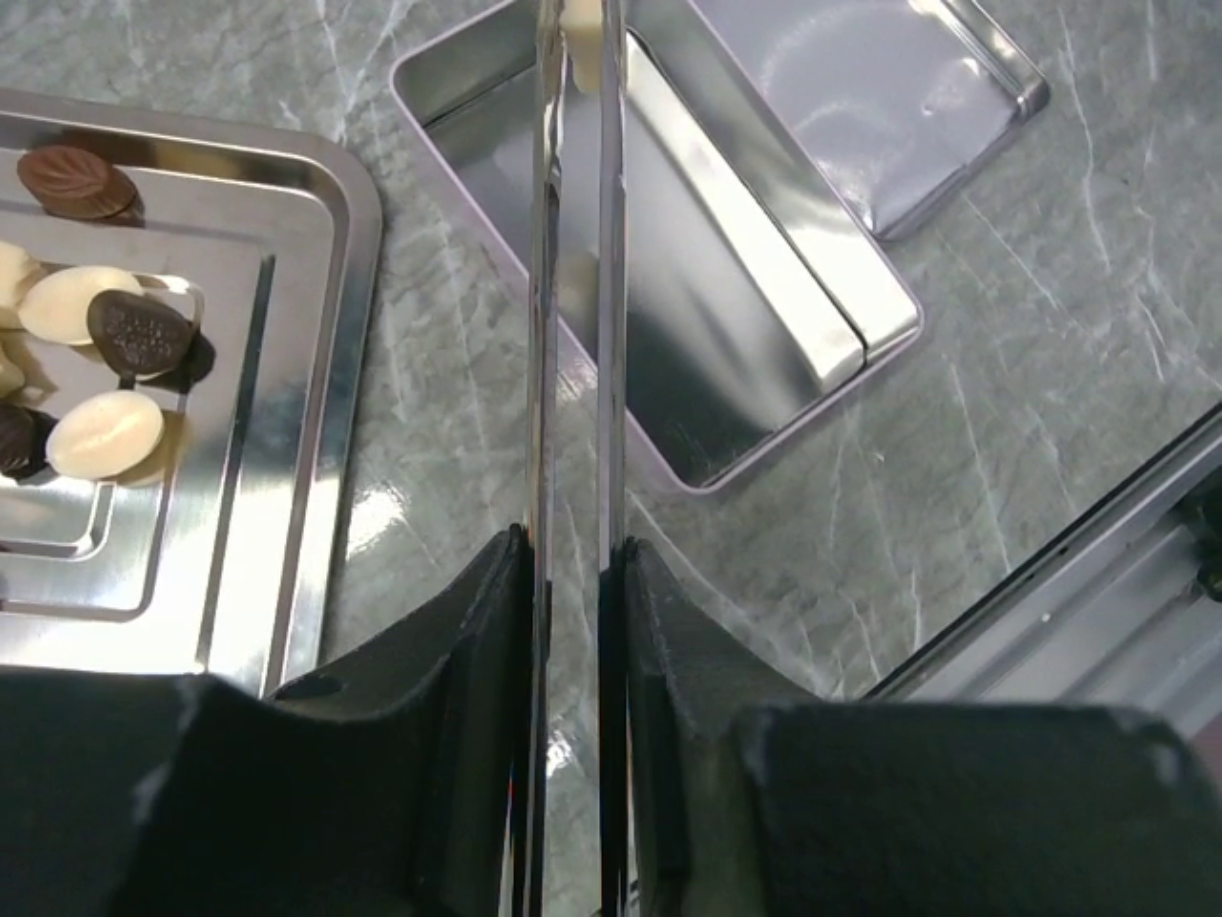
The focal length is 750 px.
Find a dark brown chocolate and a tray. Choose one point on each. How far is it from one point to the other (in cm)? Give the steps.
Dark brown chocolate: at (73, 182), depth: about 27.7 cm
Tray: at (184, 564), depth: about 27.8 cm
Difference in the image plane: about 14.9 cm
Depth difference = 27.8 - 27.7 = 0.1 cm
Distance = sqrt(difference in the image plane^2 + depth difference^2) = sqrt(14.9^2 + 0.1^2) = 14.9 cm
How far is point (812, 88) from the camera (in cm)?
33.6
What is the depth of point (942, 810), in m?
0.031
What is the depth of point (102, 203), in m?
0.283
